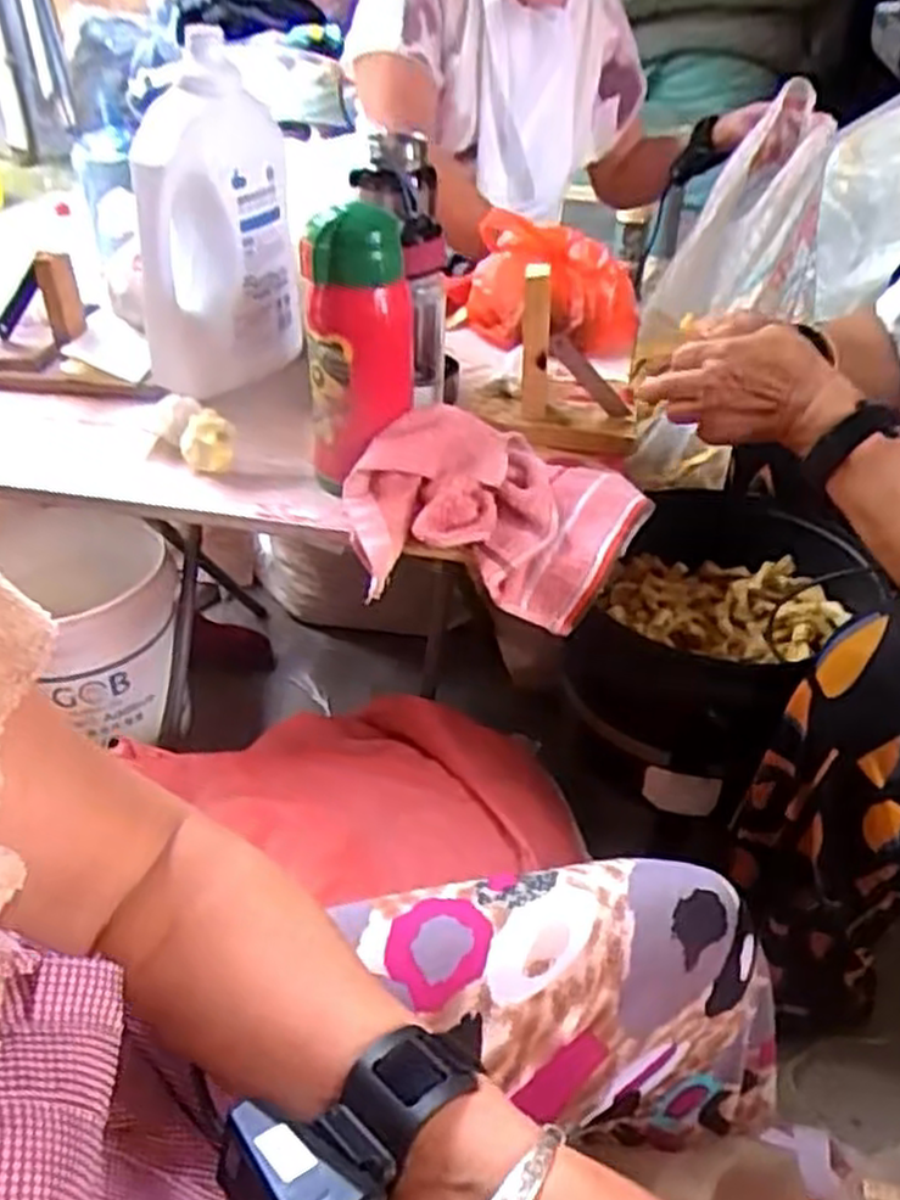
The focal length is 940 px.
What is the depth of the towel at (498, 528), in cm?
72.8
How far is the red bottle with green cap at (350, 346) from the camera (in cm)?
70.5
